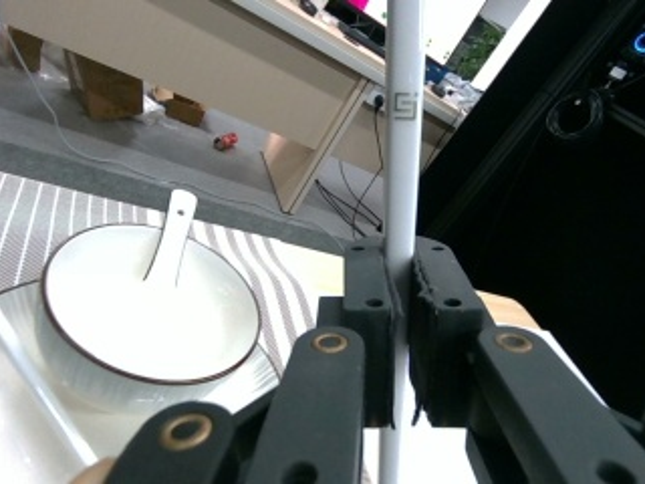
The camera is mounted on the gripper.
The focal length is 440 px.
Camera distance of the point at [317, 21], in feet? approx. 5.2 ft
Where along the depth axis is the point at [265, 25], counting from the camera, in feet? approx. 4.7 ft
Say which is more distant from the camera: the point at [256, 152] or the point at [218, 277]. the point at [256, 152]
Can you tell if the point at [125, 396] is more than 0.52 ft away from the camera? yes
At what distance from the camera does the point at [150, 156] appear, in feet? approx. 5.9 ft
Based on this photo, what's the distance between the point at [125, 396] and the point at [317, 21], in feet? approx. 5.3 ft
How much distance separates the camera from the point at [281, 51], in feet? approx. 5.0 ft
